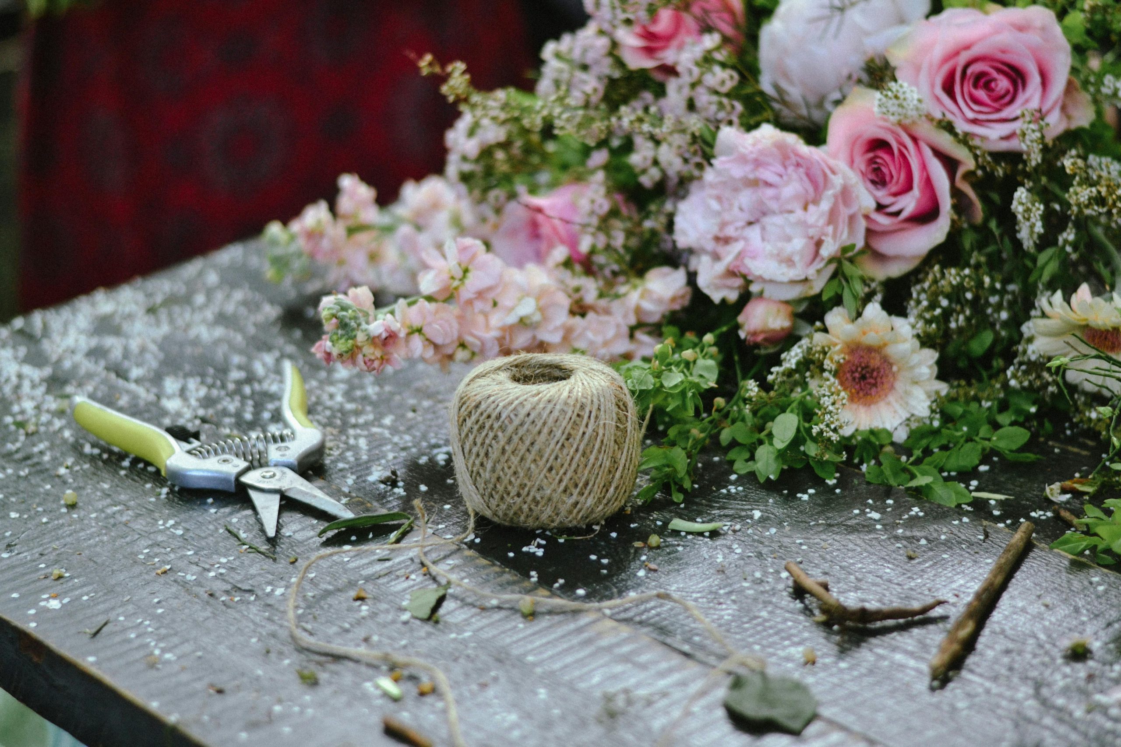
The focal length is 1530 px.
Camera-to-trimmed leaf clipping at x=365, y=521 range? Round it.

74 cm

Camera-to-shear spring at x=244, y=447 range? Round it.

80 cm

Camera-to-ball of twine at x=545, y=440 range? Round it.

71 cm

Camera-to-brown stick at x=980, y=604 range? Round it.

67 cm

